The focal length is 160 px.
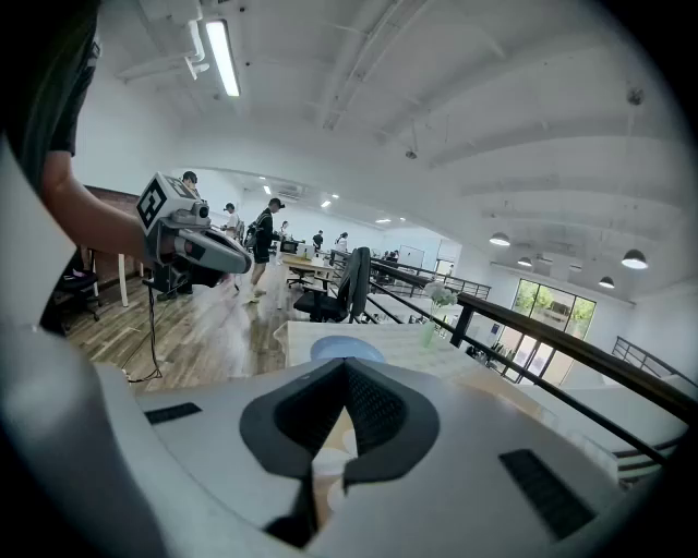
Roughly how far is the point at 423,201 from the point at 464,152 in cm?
152.1

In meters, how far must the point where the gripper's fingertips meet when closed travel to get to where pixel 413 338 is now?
0.788

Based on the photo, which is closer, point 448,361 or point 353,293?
point 448,361

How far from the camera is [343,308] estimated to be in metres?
1.705

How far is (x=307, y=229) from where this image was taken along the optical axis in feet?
17.250

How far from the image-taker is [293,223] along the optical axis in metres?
5.104

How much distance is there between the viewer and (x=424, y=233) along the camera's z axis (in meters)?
5.239

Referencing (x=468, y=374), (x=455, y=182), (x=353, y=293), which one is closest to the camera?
(x=468, y=374)

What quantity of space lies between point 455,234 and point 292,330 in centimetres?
526.6

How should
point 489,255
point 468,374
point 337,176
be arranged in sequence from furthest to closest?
1. point 489,255
2. point 337,176
3. point 468,374

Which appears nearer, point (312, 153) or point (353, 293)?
point (353, 293)

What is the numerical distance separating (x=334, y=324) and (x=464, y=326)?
0.743 metres

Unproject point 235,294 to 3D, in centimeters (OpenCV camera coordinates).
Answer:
(-191.6, 28.3, 249.1)

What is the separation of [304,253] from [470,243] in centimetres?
502.4

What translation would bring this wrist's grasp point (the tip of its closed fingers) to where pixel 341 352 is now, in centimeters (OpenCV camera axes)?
(-1.3, 20.8, 44.2)

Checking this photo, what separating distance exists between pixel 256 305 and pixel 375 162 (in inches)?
140.67

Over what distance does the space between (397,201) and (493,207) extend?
2.649 m

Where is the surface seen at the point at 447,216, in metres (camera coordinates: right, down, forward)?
(2.800, -1.734, 4.042)

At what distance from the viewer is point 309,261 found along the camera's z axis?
2683mm

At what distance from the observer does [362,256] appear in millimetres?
1573

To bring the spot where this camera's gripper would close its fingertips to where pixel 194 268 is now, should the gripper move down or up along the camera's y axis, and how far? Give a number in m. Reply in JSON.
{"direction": "up", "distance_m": 0.067}

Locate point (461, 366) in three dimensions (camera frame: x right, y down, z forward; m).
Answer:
(0.485, 0.376, 0.568)

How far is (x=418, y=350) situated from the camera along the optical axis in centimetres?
66.3

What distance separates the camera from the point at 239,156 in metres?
2.317

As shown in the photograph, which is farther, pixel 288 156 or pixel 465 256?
pixel 465 256

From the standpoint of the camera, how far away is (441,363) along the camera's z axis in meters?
0.584

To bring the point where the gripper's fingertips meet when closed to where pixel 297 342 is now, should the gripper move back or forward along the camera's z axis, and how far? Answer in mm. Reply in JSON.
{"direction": "forward", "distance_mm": 452}
